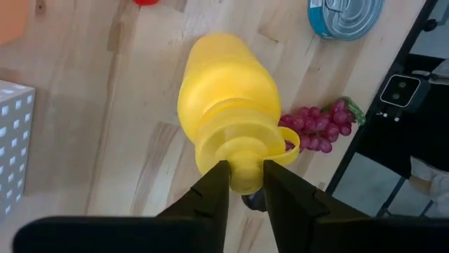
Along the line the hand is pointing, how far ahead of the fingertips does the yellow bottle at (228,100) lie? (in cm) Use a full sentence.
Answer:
Along the gripper's pointing direction, the yellow bottle at (228,100) lies ahead of the fingertips by 2.7 cm.
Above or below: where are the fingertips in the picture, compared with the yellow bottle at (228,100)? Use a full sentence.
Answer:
The fingertips appear below the yellow bottle at (228,100) in the picture.
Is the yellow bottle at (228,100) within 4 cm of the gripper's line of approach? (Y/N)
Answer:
Y
